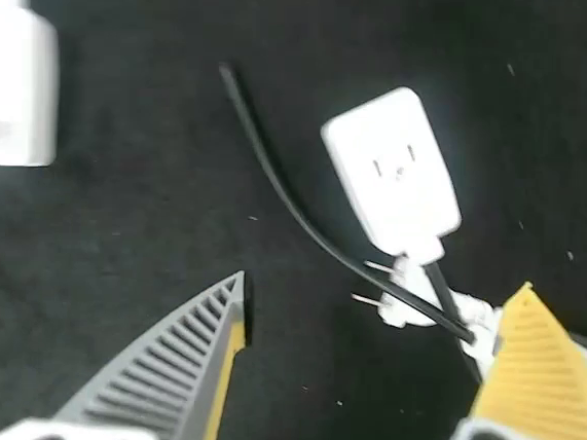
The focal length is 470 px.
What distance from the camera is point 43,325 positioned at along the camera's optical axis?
6.69 inches

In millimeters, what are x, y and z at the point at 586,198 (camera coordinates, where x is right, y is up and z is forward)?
(107, 8, 176)

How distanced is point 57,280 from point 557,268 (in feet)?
0.606

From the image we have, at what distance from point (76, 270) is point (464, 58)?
0.520ft

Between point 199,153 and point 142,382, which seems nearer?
point 142,382

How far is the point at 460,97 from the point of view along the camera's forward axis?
169 millimetres

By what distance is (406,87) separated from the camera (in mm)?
168

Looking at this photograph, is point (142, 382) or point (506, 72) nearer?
point (142, 382)

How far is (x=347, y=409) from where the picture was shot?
18.1cm

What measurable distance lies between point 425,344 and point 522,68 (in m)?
0.106

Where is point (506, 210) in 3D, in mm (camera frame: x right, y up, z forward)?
(78, 4, 175)

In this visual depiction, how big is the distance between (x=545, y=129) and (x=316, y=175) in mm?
84

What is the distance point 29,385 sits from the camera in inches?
6.80

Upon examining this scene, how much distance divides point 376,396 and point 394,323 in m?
0.030

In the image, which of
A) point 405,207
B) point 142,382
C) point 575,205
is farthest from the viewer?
point 575,205

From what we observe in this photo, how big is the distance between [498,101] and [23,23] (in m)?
0.161

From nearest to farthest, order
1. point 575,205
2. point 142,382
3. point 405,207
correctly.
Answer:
point 142,382
point 405,207
point 575,205

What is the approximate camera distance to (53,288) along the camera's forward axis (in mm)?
168

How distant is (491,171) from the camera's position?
0.568 ft

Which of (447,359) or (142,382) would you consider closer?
(142,382)

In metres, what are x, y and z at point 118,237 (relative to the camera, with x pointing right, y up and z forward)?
(-0.063, -0.007, 0.167)

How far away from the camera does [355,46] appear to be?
165mm

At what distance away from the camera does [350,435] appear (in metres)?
0.182
